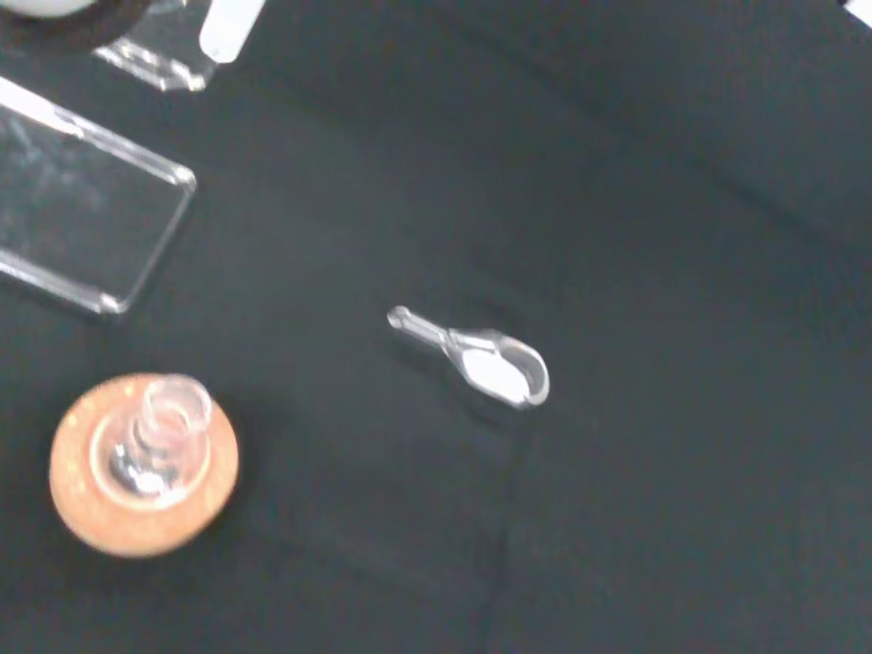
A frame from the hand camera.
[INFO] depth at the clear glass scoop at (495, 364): 20 inches.
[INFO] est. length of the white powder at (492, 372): 2 inches.
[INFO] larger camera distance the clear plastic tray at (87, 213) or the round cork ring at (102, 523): The clear plastic tray.
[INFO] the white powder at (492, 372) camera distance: 20 inches.
